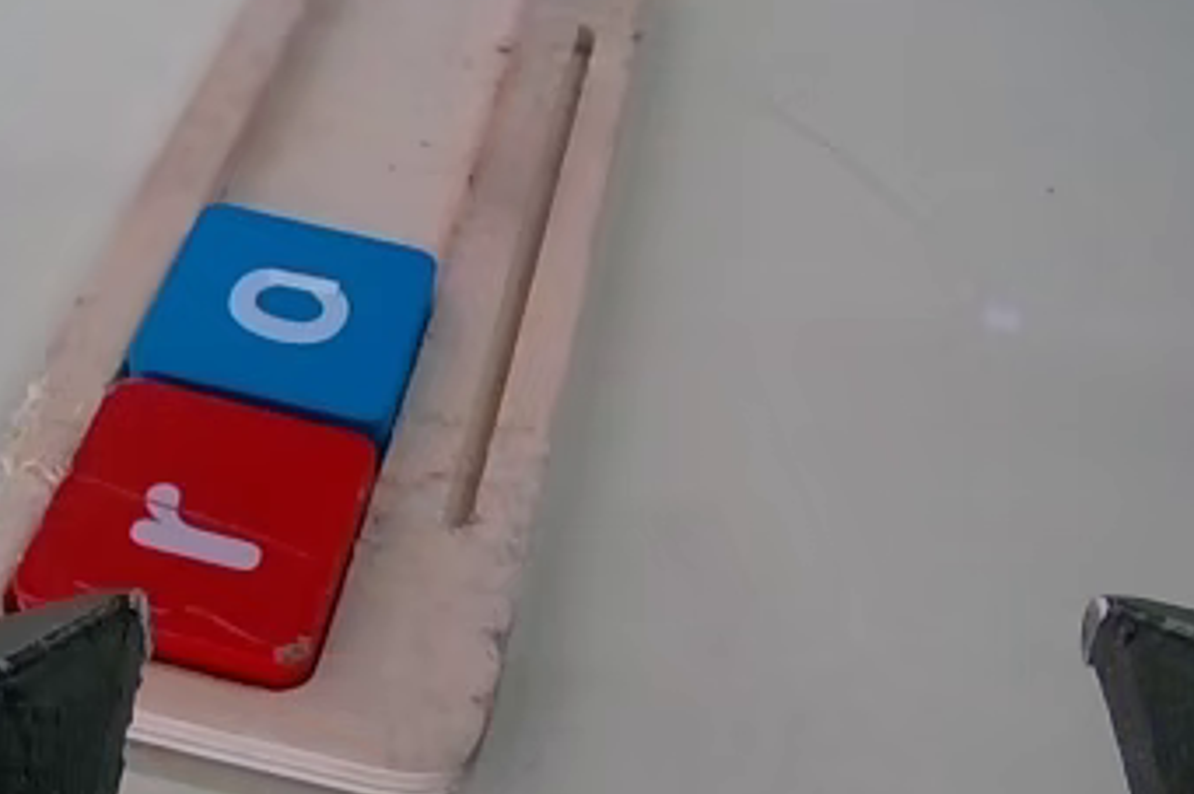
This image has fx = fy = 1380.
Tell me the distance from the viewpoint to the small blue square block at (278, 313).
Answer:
Close to 16.4cm.
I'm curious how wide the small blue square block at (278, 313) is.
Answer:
Maybe 3.2cm.
